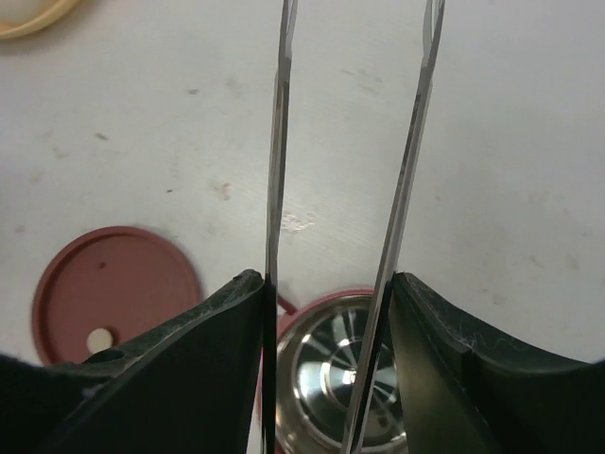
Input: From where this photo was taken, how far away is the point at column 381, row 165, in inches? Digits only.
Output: 13.8
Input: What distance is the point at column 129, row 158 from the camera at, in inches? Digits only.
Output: 15.0
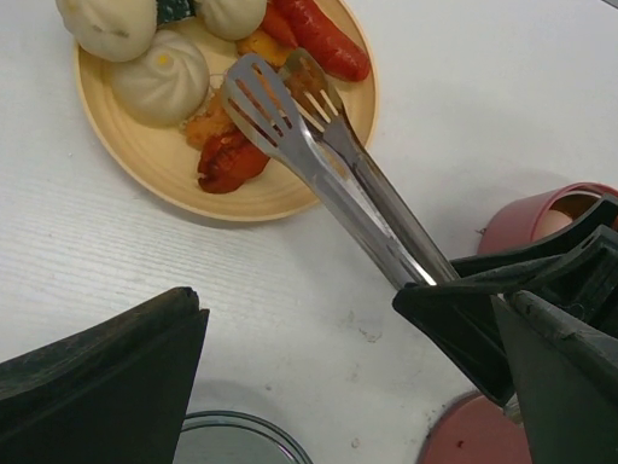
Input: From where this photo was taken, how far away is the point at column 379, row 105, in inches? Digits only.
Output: 16.4
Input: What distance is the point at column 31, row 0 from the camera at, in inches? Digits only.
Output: 13.8
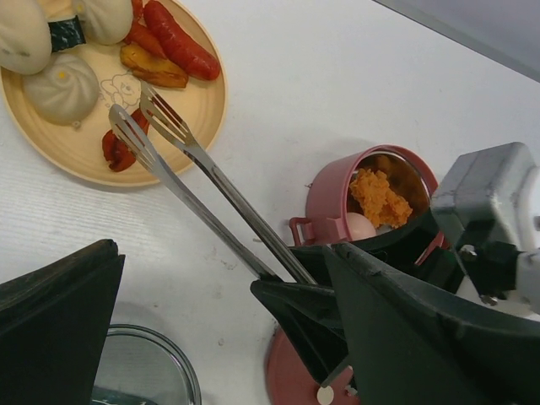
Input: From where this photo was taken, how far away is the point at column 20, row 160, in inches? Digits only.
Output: 11.7
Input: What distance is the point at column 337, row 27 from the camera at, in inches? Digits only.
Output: 19.0
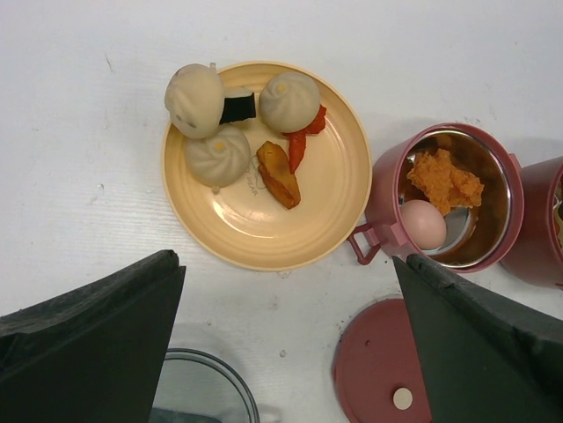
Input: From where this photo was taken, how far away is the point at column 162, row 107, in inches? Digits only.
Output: 14.6
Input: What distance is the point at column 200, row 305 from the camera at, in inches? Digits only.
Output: 14.1
